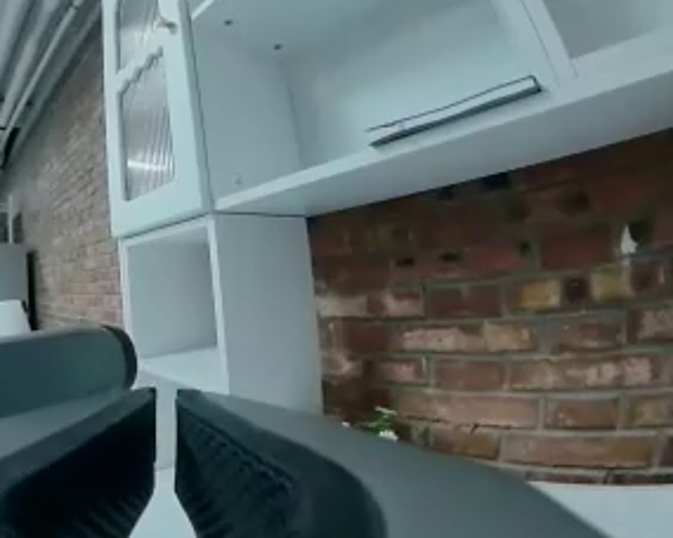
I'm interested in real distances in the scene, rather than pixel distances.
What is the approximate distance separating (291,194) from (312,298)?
10.18 inches

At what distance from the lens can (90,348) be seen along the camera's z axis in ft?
0.299

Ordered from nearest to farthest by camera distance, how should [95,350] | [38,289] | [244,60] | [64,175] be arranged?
[95,350] → [244,60] → [64,175] → [38,289]

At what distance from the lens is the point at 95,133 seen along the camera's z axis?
1313 mm

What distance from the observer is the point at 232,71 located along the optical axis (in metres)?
0.532

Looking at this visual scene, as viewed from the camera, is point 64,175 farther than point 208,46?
Yes

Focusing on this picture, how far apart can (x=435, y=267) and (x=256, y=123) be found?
382 mm

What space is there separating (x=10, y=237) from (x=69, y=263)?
140.2 cm

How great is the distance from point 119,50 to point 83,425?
0.798m

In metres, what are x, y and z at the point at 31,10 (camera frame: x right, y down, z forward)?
(-1.465, -1.402, 1.106)

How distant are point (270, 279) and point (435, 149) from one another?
318mm

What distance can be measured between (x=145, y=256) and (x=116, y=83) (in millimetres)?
373

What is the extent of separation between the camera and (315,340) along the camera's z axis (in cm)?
65.4

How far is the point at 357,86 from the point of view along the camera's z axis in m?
0.606

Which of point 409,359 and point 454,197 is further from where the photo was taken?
point 409,359

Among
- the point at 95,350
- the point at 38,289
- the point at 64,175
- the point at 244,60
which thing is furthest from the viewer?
the point at 38,289

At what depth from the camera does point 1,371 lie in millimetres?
69

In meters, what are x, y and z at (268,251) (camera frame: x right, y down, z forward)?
(-0.103, -0.027, 0.560)

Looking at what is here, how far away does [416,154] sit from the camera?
345mm

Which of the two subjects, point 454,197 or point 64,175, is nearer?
point 454,197

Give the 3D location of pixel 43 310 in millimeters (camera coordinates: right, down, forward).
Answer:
(-1843, 342, 1802)

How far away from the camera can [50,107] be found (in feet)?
5.457

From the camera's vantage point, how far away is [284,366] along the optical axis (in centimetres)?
57.7
